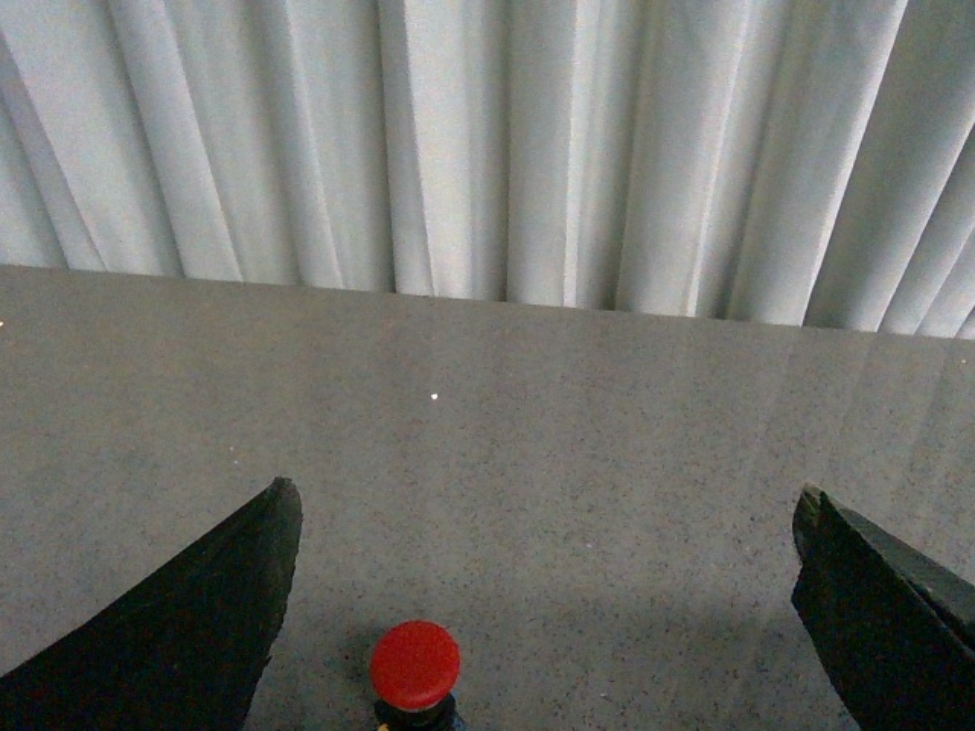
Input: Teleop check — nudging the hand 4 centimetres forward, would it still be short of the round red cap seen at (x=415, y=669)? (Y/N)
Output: Y.
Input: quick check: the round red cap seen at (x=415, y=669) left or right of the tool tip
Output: Left.
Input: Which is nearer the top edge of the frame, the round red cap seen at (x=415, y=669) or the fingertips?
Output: The fingertips.
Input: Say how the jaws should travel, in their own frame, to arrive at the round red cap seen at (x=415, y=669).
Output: Left: 3.9 centimetres; down: 16.3 centimetres; forward: 7.9 centimetres.
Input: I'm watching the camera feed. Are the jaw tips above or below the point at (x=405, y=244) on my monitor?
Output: Below.
